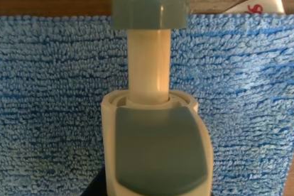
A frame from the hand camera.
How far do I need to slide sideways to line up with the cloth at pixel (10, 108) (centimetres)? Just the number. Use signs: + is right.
-5.6
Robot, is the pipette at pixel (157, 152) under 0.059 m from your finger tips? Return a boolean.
true
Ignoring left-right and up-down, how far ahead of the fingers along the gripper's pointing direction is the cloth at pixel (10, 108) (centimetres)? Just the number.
1.1
